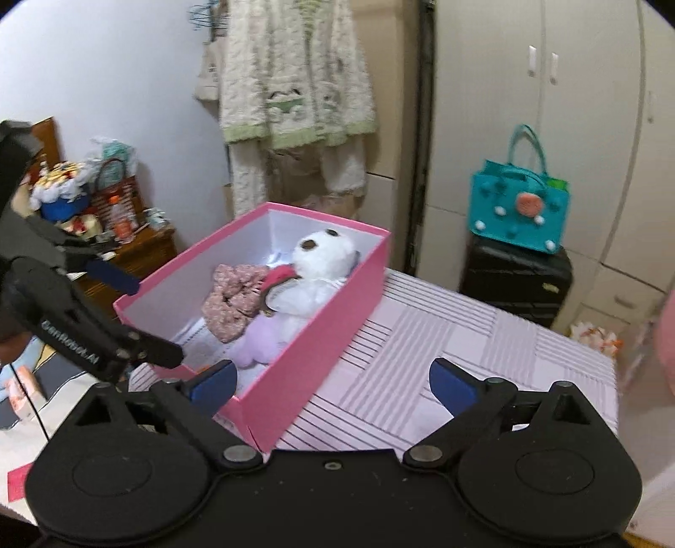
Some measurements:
Question: Of the surface at [104, 82] and the box at [325, 321], which sits deeper in the scene?
Answer: The surface at [104, 82].

Question: Do you think the surface at [226, 72] or the wooden nightstand at [139, 257] is closer to the camera?
Answer: The surface at [226, 72].

Question: Is the surface at [508, 341] farther from the camera than the surface at [326, 190]? Write 1 for yes and 0 for no.
Answer: 0

